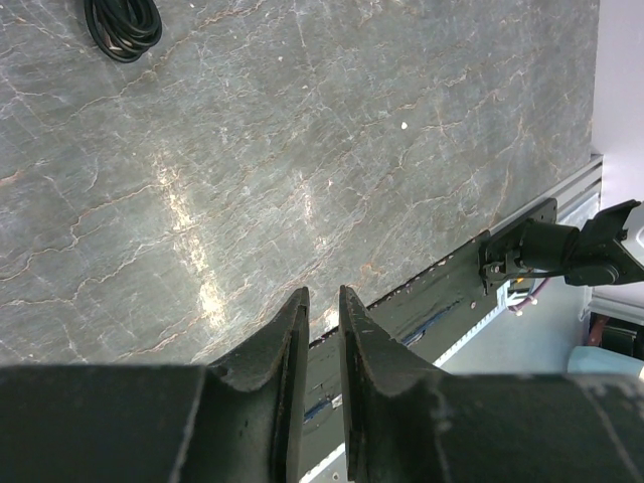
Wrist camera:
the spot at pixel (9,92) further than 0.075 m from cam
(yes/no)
yes

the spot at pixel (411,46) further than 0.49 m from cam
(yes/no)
no

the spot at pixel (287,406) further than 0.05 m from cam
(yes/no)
yes

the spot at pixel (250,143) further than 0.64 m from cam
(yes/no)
no

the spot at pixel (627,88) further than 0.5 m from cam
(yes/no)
yes

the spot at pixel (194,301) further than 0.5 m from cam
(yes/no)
no

